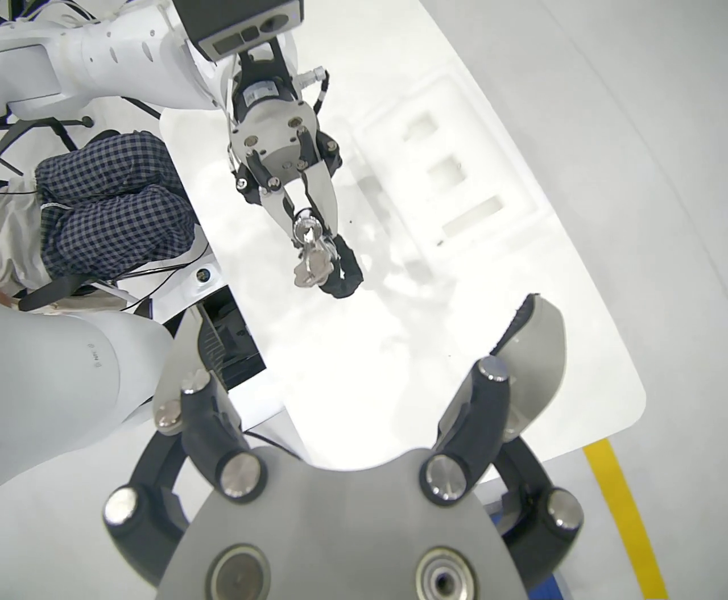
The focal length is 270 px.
Camera distance of pixel column 589, row 232, in metres?
Answer:
0.953
Which of these two is further from the camera: pixel column 144, row 7, pixel column 631, row 285?
Answer:
pixel column 631, row 285
which is deeper pixel column 331, row 579 or pixel column 545, row 276
Answer:
pixel column 545, row 276
Guess how far pixel column 608, row 474 is from the lens. (in metres)
Answer:
0.909
